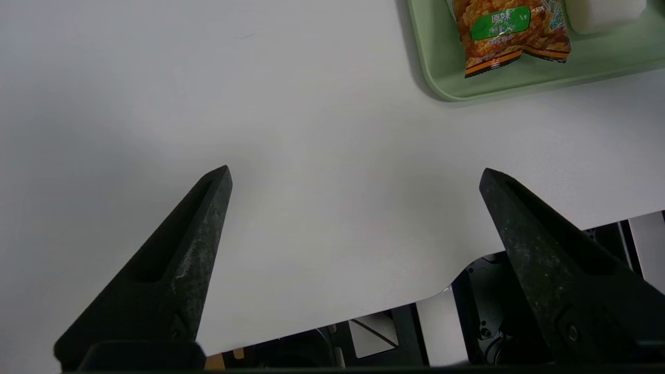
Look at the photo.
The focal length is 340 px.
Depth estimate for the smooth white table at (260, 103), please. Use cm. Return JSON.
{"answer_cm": 29.2}
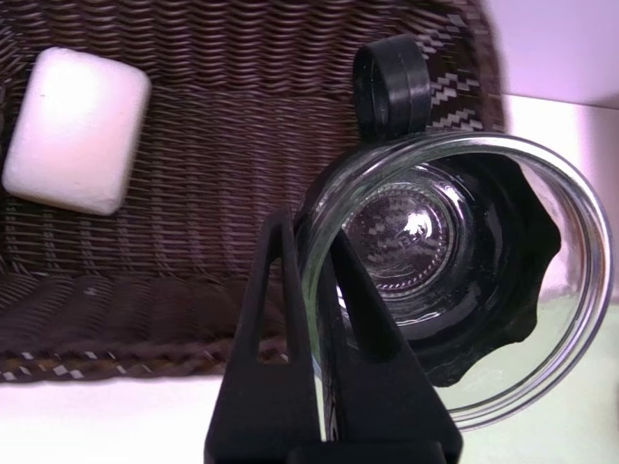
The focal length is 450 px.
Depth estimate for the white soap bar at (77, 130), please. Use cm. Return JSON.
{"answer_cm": 23.1}
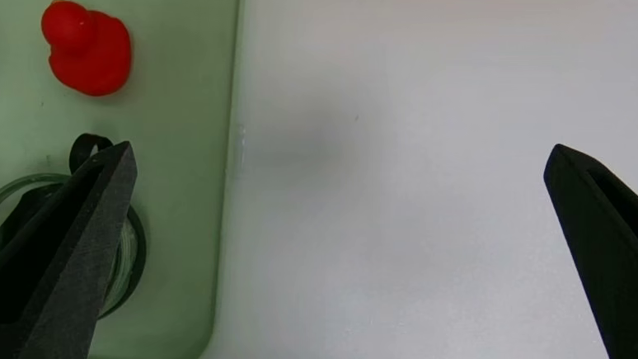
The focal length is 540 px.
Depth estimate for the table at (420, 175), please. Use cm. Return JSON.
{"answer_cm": 29.9}
